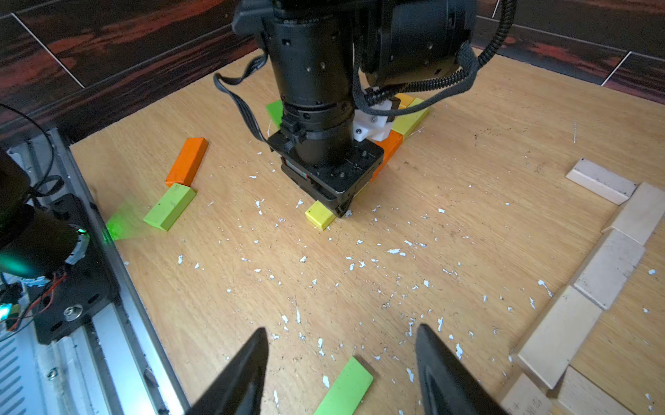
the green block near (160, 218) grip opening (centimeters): 3.4
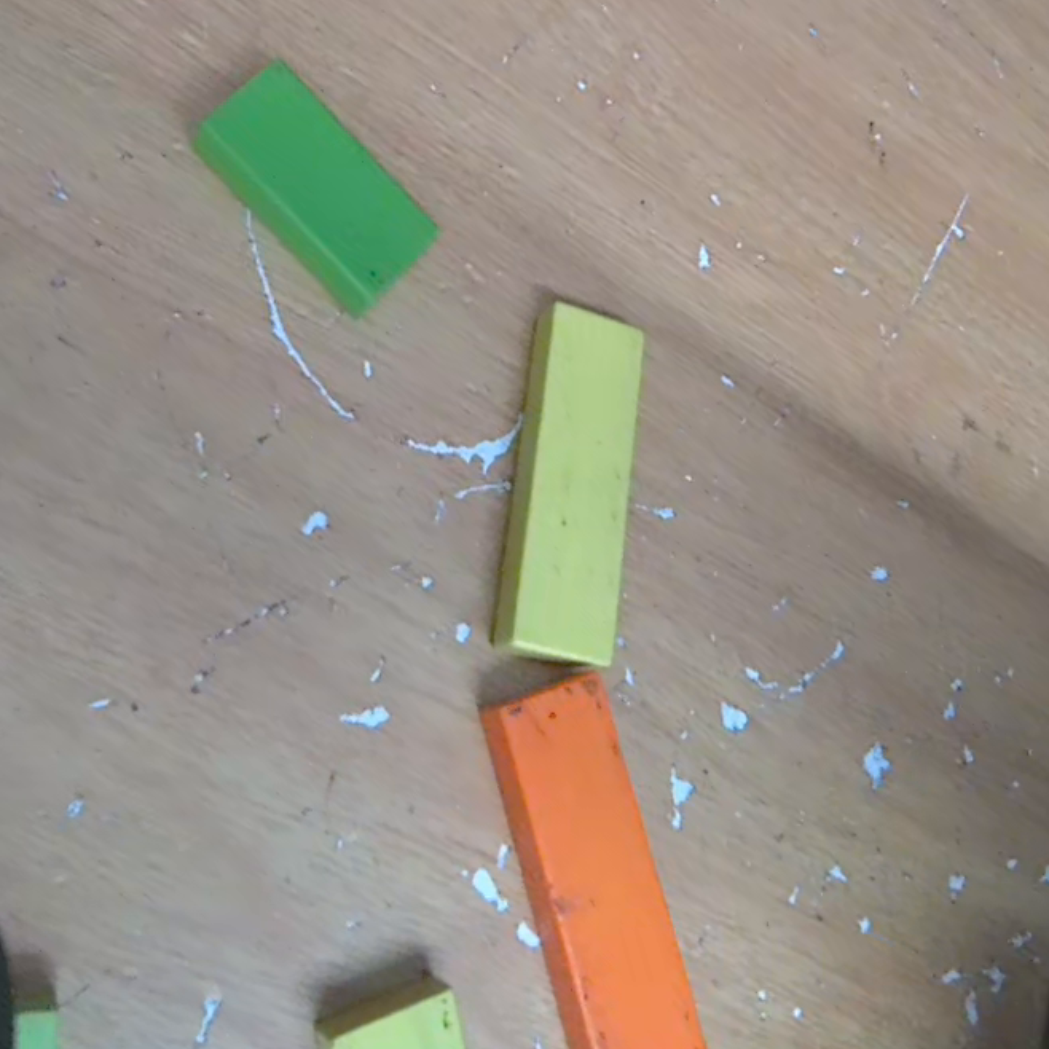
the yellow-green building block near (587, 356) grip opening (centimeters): 3.2
